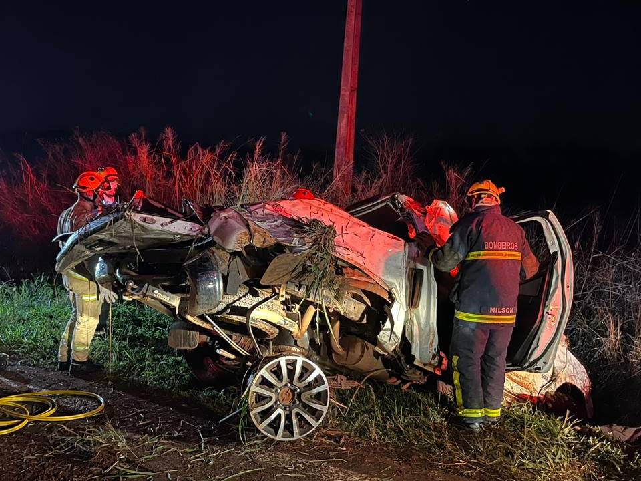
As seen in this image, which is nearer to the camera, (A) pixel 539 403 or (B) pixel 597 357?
(A) pixel 539 403

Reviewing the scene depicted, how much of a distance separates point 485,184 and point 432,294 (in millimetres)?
964

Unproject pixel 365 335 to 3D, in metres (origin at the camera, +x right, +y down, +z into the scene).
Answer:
(0.34, 0.72, 4.41)

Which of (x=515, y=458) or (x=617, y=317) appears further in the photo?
(x=617, y=317)

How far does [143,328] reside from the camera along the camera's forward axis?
22.3ft

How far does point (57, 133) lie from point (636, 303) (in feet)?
86.3

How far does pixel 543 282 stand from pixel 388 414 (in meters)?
1.58

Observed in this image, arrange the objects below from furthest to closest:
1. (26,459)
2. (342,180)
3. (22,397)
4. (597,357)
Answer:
(342,180), (597,357), (22,397), (26,459)

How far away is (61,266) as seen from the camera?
4.39m

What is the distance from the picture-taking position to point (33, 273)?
9345mm

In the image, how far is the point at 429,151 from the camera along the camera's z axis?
1643 centimetres

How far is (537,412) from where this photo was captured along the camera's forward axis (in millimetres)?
4438

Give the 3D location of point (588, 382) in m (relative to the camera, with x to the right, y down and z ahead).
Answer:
(2.26, 1.19, 4.93)

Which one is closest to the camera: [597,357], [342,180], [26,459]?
[26,459]

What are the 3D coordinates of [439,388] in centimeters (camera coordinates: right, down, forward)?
(99, 123, 486)

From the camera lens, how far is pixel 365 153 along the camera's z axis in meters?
9.30

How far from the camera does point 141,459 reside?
3718mm

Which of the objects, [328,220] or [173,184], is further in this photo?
[173,184]

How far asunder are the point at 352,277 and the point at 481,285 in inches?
38.0

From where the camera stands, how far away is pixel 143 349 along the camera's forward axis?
615cm

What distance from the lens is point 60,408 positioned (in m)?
4.61

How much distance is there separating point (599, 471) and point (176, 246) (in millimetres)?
3228

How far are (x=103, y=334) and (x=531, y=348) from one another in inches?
177
